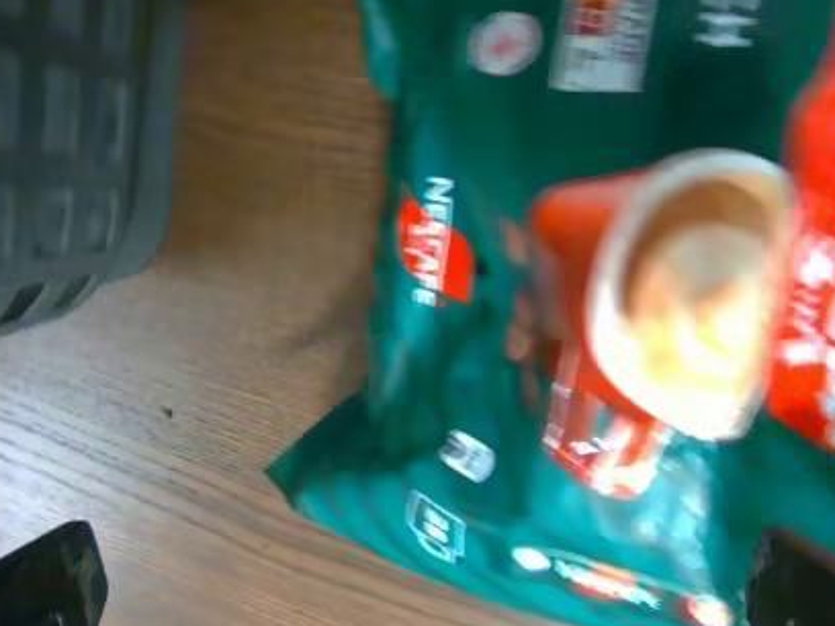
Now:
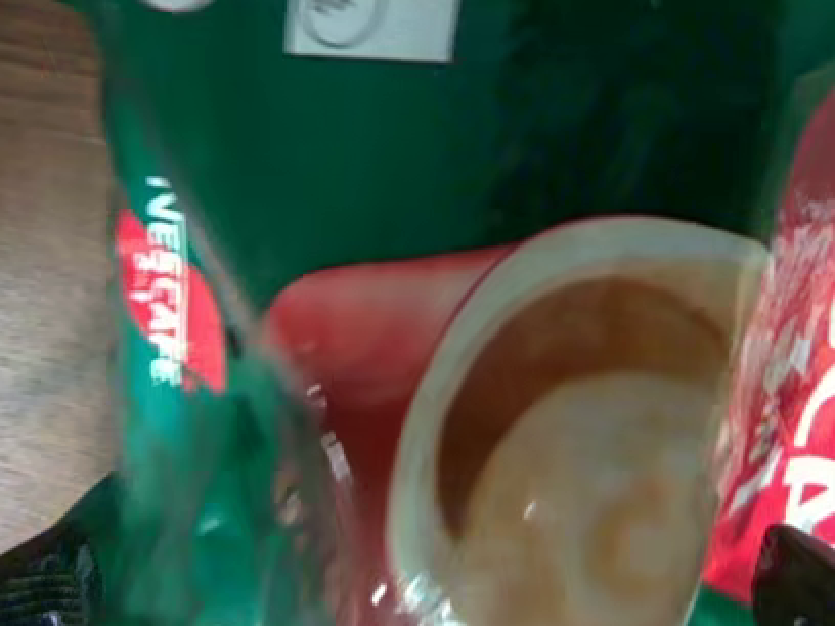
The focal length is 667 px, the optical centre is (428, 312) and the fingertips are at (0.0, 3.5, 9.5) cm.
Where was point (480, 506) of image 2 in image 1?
[641, 298]
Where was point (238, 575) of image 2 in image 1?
[476, 401]
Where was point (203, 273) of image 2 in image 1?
[460, 231]
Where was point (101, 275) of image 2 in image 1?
[354, 266]
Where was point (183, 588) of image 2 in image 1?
[438, 413]
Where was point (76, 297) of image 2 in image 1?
[334, 282]
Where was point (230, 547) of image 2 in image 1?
[470, 386]
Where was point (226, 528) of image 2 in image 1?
[467, 375]
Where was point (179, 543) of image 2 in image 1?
[431, 391]
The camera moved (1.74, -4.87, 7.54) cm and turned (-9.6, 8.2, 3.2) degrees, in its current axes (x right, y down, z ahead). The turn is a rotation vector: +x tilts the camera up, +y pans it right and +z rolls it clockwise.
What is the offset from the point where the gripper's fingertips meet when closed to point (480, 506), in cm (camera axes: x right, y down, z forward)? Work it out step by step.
In image 1: (641, 298)
Lens distortion: small
Without the rotation = (641, 298) rotated by (9.6, -8.2, -3.2) degrees = (538, 178)
Disparity in y = 178 - 506 = -328 px
Pixels from centre = 178 - 312 = -134 px
Depth = (focal length * move down - pixels from centre * move ahead) / disparity = (667 * (-4.87) - (-134) * 7.54) / (-328) = (-3248.29 - (-1010.36)) / (-328) = -2237.93 / (-328) = 6.8 cm
Right of the camera = (x - centre x) * depth / focal length = (480 - 428) * 6.8 / 667 = 0.5 cm
Down from the camera = (y - centre y) * depth / focal length = (506 - 312) * 6.8 / 667 = 2.0 cm
From the fingertips = (right, down, depth) - fingertips = (0.5, 2.0, 6.8) - (0.0, 3.5, 9.5) = (0.5, -1.5, -2.7) cm
If I closed now, would that point be between the fingertips? no
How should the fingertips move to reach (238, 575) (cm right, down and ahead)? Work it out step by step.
In image 1: (476, 401)
Lens distortion: small
Without the rotation = (476, 401) rotated by (9.6, -8.2, -3.2) degrees = (382, 288)
Disparity in y = 288 - 575 = -287 px
Pixels from centre = 288 - 312 = -24 px
Depth = (focal length * move down - pixels from centre * move ahead) / disparity = (667 * (-4.87) - (-24) * 7.54) / (-287) = (-3248.29 - (-180.96)) / (-287) = -3067.33 / (-287) = 10.7 cm
Right of the camera = (x - centre x) * depth / focal length = (238 - 428) * 10.7 / 667 = -3.0 cm
Down from the camera = (y - centre y) * depth / focal length = (575 - 312) * 10.7 / 667 = 4.2 cm
From the fingertips = (right, down, depth) - fingertips = (-3.0, 4.2, 10.7) - (0.0, 3.5, 9.5) = (-3.0, 0.7, 1.2) cm
If I closed now, would that point be between the fingertips? maybe
